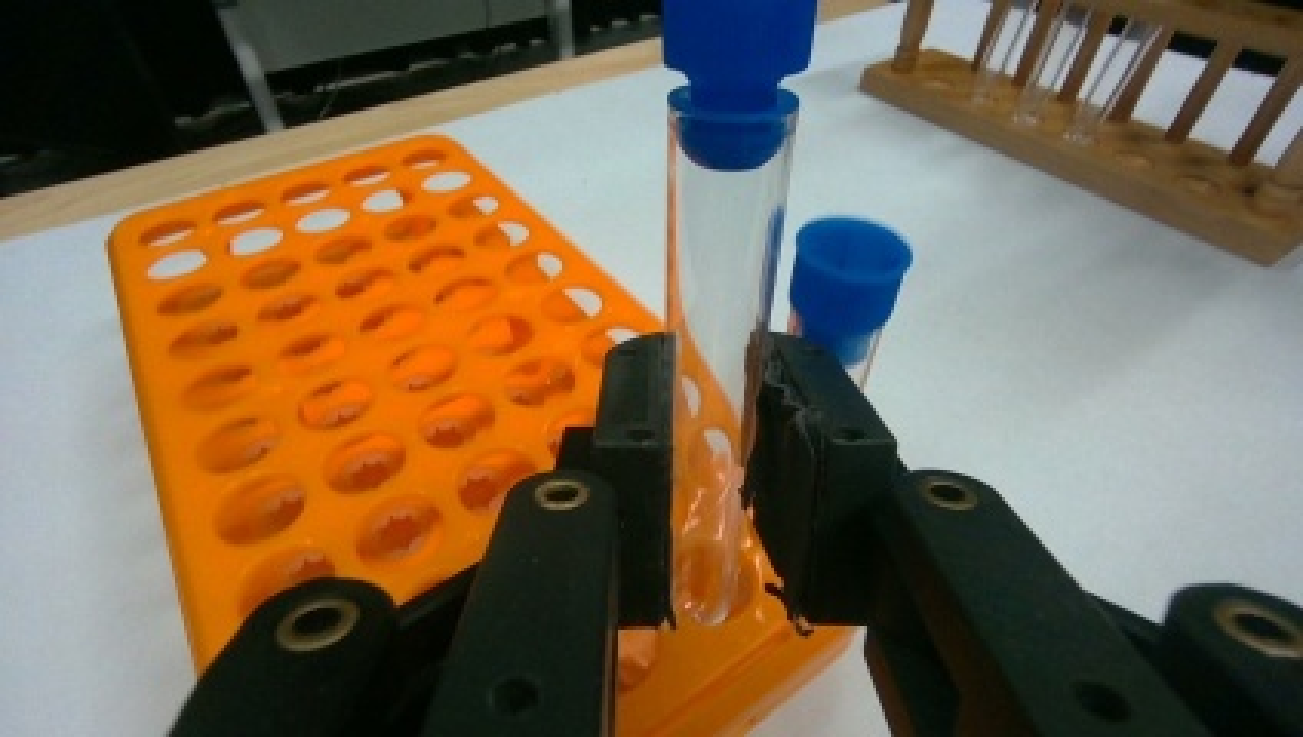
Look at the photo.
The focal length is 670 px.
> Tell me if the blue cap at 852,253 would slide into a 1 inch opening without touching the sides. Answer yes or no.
Yes.
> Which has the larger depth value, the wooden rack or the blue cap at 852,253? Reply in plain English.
The wooden rack, by depth.
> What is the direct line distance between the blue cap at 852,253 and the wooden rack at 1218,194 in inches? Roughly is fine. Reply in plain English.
They're about 13 inches apart.
